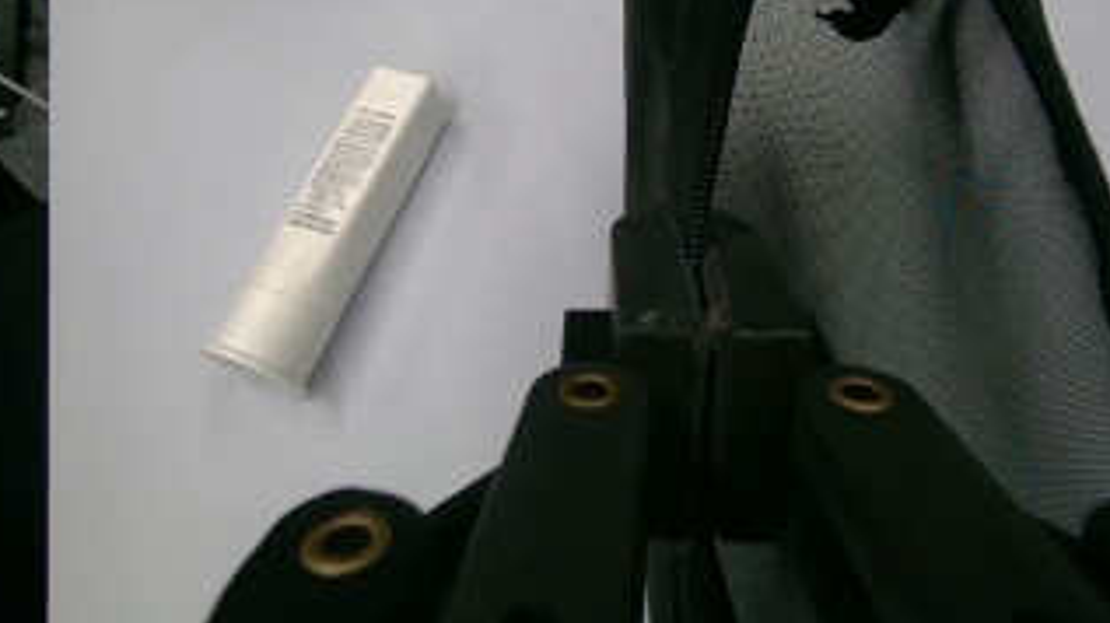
Input: Edge to edge, how wide is the white tube at (274, 337)? Tell me briefly.
Output: roughly 22 millimeters
Input: Estimate the actual length of the white tube at (274, 337). Tell me briefly.
Output: Looks like 86 millimeters.
